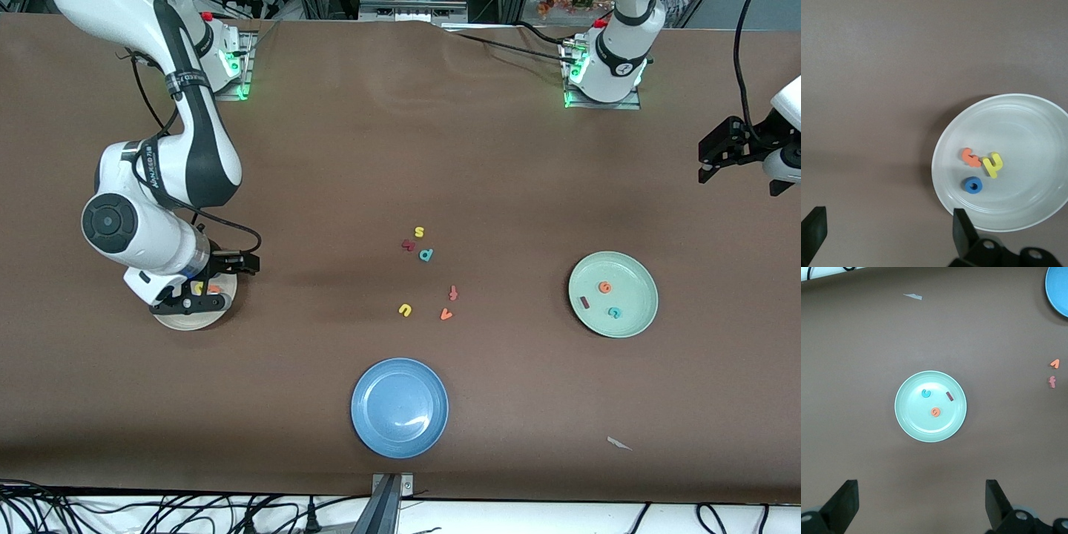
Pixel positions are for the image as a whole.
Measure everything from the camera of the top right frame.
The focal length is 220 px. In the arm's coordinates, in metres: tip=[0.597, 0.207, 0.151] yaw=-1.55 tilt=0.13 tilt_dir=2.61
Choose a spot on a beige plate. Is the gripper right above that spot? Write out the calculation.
Beige plate: pixel (1038, 127)
Spot straight below the gripper: (904, 151)
Offset right in the picture ~ 0.182 m
Offset up in the picture ~ 0.036 m
Picture right, in the arm's axes = (cos(yaw), sin(yaw)) = (cos(-1.55), sin(-1.55)) = (0.021, -1.000)
Picture up, in the arm's axes = (-sin(yaw), cos(yaw)) = (1.000, 0.021)
Move = offset right * picture right + offset up * picture up = 0.182 * (0.021, -1.000) + 0.036 * (1.000, 0.021) = (0.040, -0.181) m
New position = tip + move = (0.597, 0.207) + (0.040, -0.181) = (0.637, 0.026) m
Length of the move = sqrt(0.040**2 + (-0.181)**2) = 0.185 m
Lined up (within 0.02 m)? 0.185 >= 0.02, so no
